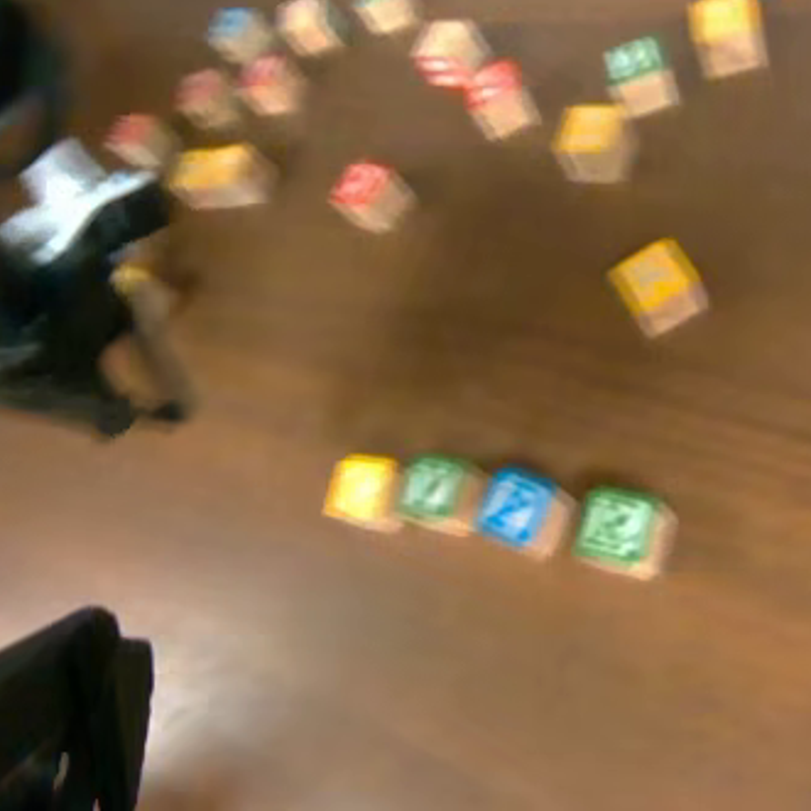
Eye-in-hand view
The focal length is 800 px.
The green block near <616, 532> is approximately 3 cm in width.
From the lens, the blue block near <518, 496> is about 38 cm away.
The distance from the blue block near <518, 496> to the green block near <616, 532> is 5 cm.
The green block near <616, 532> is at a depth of 35 cm.
